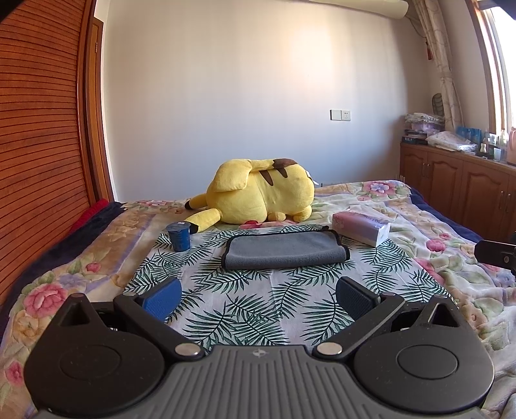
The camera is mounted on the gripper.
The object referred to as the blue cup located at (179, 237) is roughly 7.9 centimeters long.
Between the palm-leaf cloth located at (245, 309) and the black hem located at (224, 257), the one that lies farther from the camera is the black hem.
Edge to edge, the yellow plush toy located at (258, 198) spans 21.7 centimeters.
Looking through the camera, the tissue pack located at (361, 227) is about 59.0 centimeters away.
